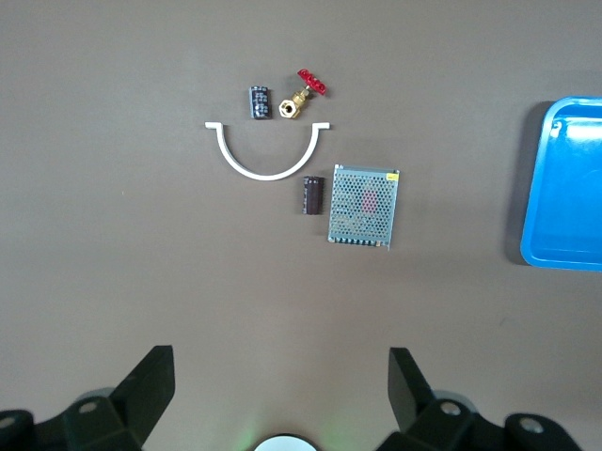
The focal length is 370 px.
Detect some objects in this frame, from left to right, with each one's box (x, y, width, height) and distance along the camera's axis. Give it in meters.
white curved bracket: [205, 122, 125, 59]; 0.581 m
black cylindrical capacitor: [249, 86, 22, 33]; 0.564 m
brass valve: [278, 69, 48, 49]; 0.576 m
black cylindrical capacitor: [303, 176, 22, 39]; 0.587 m
metal power supply: [328, 164, 72, 84]; 0.580 m
blue plastic tray: [521, 97, 81, 175]; 0.601 m

